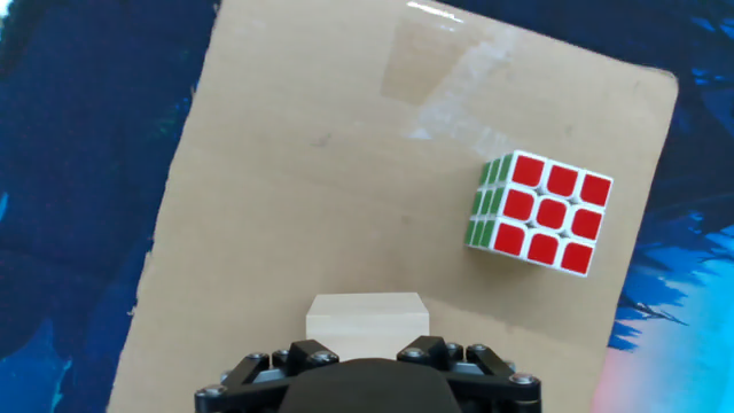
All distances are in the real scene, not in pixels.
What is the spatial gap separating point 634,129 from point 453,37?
0.355 ft

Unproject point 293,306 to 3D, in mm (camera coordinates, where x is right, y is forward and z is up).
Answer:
(-40, 266, -48)

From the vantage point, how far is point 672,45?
27.9 cm

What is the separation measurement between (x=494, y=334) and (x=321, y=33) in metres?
0.179

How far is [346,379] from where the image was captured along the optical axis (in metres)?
0.121

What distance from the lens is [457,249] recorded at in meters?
0.271

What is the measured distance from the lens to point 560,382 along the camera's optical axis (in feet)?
0.914

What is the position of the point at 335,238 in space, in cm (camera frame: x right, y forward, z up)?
(-1.9, 26.7, -1.2)

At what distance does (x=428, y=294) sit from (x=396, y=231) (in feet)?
0.122

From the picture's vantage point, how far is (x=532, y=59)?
27.1 centimetres

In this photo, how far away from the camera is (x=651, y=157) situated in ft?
0.913

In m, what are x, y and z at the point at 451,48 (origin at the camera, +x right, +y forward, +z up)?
(0.041, 0.268, 0.085)

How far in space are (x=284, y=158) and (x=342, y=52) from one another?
0.200 ft

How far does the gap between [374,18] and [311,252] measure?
12.2 centimetres

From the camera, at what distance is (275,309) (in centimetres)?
26.6

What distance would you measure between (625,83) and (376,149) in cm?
13.7

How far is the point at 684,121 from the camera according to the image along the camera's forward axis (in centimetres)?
28.0

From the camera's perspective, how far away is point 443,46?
26.8cm
